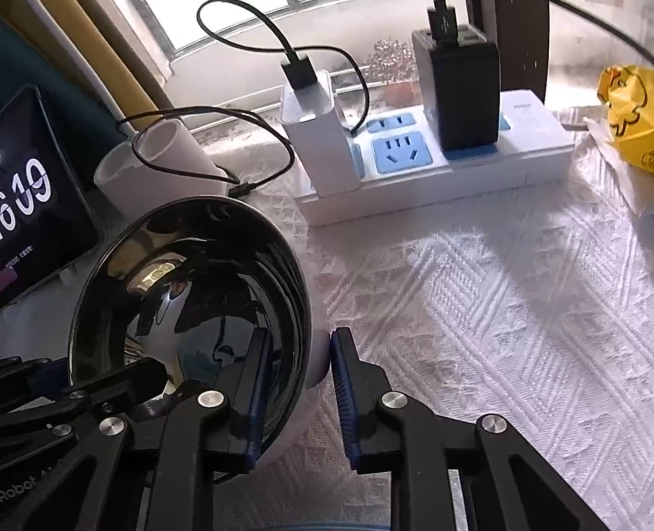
Prompt: Pick the nearer of the white-clothed worktop @ x=546, y=329 and the power strip @ x=439, y=168.
Response: The white-clothed worktop.

Prompt: Pick the nearer of the point at x=428, y=357 and the point at x=162, y=45.
Response: The point at x=428, y=357.

Prompt: Pick the nearer of the point at x=94, y=222 and the point at x=160, y=253.
Response: The point at x=160, y=253.

Prompt: Pick the nearer of the point at x=94, y=253 and the point at x=400, y=433.
Response: The point at x=400, y=433.

Prompt: What distance separates the point at x=339, y=195 from the camera? Roughly is fine.
Response: Around 18 cm.

Prompt: The point at x=162, y=45 and the white-clothed worktop @ x=546, y=329: distance? Roughly is fine.
Response: Around 195 cm.

